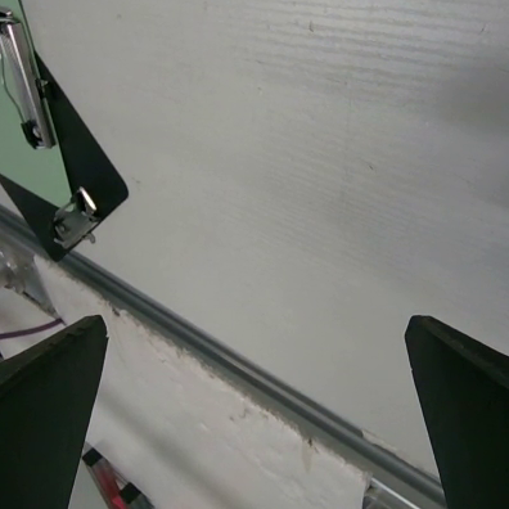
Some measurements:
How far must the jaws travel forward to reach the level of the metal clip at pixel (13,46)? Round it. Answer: 0.23 m
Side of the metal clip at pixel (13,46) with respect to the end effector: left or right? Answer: left
